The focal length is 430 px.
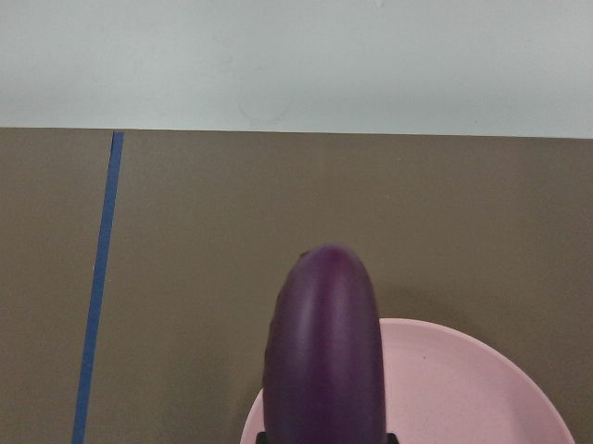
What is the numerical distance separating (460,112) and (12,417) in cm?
46.3

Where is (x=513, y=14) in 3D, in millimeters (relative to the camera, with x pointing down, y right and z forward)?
(-195, 202, 398)

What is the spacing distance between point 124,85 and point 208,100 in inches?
4.03

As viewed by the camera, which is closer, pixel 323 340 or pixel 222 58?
pixel 323 340

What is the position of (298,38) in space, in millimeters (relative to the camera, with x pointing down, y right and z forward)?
(-190, 2, 440)

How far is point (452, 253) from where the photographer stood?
0.956 feet

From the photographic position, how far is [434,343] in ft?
0.890

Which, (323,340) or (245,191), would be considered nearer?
(323,340)

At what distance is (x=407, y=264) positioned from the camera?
0.297 metres

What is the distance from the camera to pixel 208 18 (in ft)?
1.524

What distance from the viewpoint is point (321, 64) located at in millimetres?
431

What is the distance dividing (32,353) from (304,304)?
30.1 centimetres

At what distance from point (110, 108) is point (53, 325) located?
245 mm

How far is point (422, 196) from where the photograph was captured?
300 millimetres

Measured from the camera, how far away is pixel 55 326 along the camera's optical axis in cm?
34.7

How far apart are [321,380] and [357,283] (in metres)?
0.070

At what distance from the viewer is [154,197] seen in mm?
343

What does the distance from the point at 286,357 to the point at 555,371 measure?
0.214 meters

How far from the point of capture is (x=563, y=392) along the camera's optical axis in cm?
26.8

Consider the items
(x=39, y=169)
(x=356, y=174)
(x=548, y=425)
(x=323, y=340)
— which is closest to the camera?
(x=323, y=340)

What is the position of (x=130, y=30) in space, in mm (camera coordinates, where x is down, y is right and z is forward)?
(-219, -187, 483)

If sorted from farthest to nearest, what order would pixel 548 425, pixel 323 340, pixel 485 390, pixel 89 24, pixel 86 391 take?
1. pixel 89 24
2. pixel 86 391
3. pixel 485 390
4. pixel 548 425
5. pixel 323 340

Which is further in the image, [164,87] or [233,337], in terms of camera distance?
[164,87]
